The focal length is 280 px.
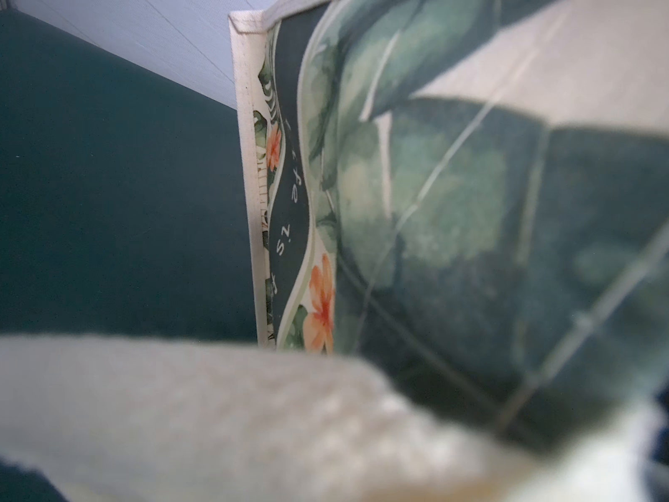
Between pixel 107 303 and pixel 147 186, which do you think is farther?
pixel 147 186

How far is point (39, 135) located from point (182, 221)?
0.173 m

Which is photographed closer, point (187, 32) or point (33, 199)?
point (33, 199)

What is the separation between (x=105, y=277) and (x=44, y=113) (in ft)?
0.737

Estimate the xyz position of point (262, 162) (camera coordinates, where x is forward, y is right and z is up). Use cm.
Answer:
(18.5, -4.7, 5.5)

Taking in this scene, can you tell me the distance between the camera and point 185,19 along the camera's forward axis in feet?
1.433

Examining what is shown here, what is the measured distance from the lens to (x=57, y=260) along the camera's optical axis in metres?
0.267

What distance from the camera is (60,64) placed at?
15.29 inches

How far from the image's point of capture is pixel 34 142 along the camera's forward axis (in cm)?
31.4

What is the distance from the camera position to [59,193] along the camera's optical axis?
0.981 feet

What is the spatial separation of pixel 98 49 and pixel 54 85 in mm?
119

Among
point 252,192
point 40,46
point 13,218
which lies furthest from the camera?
point 40,46

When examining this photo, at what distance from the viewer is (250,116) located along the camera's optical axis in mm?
175

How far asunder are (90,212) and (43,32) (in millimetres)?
317

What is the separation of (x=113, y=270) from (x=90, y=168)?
0.133 m

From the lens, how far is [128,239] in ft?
1.016

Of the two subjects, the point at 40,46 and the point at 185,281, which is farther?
the point at 40,46

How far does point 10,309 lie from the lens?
0.234 meters

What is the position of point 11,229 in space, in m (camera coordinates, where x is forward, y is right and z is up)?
(0.262, -0.296, 0.019)

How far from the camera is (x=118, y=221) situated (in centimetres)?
31.5

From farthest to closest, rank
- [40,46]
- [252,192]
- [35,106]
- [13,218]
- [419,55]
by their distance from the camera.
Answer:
[40,46], [35,106], [13,218], [252,192], [419,55]

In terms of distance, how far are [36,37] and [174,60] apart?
0.170 metres

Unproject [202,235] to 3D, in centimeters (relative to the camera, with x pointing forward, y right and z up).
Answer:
(35.7, -16.6, 1.9)
